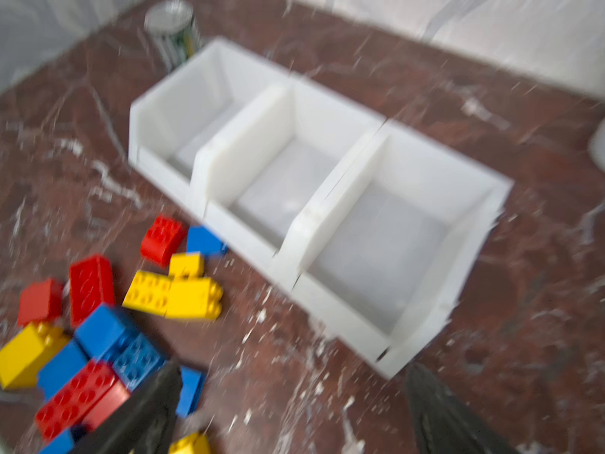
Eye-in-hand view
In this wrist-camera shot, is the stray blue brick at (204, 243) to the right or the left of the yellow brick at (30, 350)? right
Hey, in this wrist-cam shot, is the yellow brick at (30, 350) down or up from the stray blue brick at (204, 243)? down
